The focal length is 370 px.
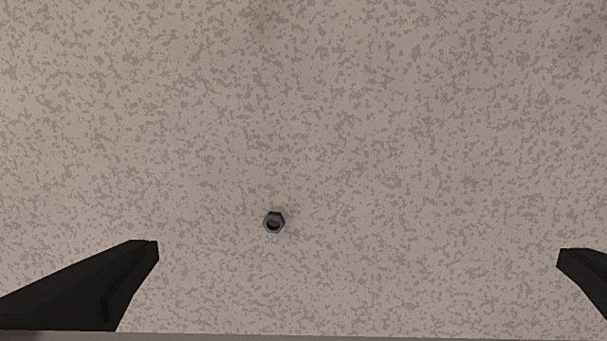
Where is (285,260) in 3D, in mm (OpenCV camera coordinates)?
(-9, 47, 192)

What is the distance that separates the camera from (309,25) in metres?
0.161

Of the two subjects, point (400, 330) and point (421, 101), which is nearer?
point (421, 101)

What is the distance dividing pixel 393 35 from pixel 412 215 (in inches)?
3.35

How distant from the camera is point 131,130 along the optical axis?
178 millimetres

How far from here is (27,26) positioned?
0.167 meters

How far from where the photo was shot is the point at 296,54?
164 mm

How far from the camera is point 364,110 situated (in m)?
0.169

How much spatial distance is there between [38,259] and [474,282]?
0.232 meters

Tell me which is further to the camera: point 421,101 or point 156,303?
point 156,303

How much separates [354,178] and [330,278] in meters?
0.056

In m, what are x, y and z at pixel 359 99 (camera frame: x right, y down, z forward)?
(0.026, -0.032, 0.168)

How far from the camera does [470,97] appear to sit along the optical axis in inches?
6.50

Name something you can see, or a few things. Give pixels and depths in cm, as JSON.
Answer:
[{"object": "nut", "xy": [270, 227], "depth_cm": 18.4}]

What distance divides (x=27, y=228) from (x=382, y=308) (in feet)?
0.635

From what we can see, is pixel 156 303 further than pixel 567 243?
Yes

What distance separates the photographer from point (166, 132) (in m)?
0.177

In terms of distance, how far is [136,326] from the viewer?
0.683 ft
